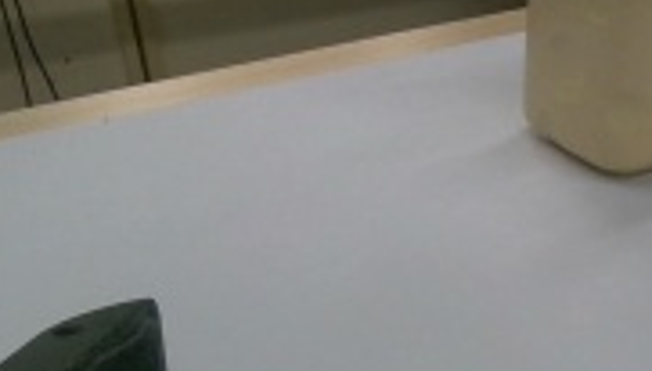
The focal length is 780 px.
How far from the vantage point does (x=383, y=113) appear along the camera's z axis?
429 millimetres

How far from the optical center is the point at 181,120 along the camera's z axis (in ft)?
1.420

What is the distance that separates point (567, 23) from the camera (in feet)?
1.111

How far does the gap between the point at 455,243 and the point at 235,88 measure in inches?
9.94

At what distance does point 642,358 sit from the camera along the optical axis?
9.50 inches

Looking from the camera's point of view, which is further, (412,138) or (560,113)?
(412,138)

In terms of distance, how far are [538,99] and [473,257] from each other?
0.355 feet

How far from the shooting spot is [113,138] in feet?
1.376

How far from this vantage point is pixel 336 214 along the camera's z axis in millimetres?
339

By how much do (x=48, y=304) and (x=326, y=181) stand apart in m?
0.128

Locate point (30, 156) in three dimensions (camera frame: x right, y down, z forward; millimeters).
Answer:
(-139, -12, 405)

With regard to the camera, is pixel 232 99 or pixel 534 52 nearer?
pixel 534 52

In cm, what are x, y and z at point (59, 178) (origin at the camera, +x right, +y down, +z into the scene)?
(-11.9, -0.2, 38.3)

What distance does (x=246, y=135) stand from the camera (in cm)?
41.4

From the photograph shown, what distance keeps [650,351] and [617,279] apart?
0.137 ft

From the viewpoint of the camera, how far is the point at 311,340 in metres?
0.266

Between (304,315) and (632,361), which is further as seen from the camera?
(304,315)

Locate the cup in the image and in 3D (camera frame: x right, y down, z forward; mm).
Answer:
(646, 19), at (129, -67, 308)
